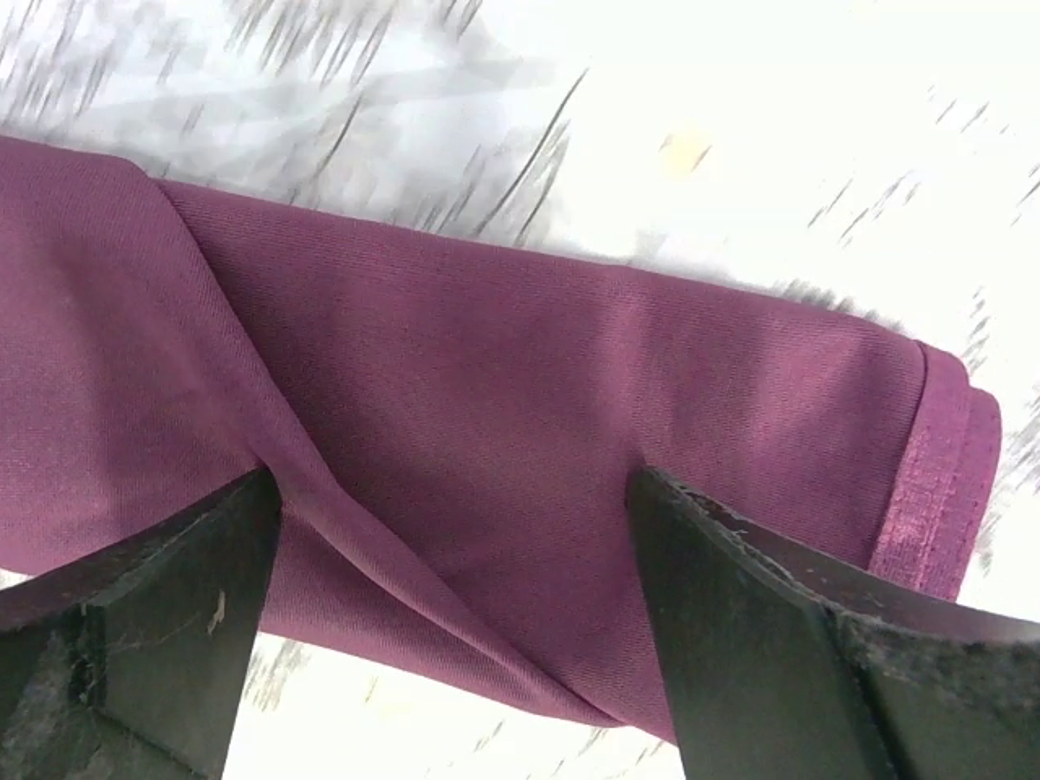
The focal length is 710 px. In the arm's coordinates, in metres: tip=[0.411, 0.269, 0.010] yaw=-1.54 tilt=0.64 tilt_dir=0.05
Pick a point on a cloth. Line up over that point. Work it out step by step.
Cloth: pixel (69, 333)
Spot straight below the gripper: (452, 484)
Error right in the image ≈ -0.076 m
Error up in the image ≈ 0.033 m
Image right, in the arm's axes = (cos(yaw), sin(yaw)) = (cos(-1.54), sin(-1.54)) = (0.031, -1.000)
Image up, in the arm's axes = (-sin(yaw), cos(yaw)) = (1.000, 0.031)
Move = error right · image right + error up · image up = -0.076 · (0.031, -1.000) + 0.033 · (1.000, 0.031) = (0.031, 0.077) m
Goal = tip + move = (0.411, 0.269) + (0.031, 0.077) = (0.442, 0.346) m
Length of the move = √(0.031² + 0.077²) = 0.083 m
Lined up before moving (within 0.02 m)? 0.083 ≥ 0.02, so no
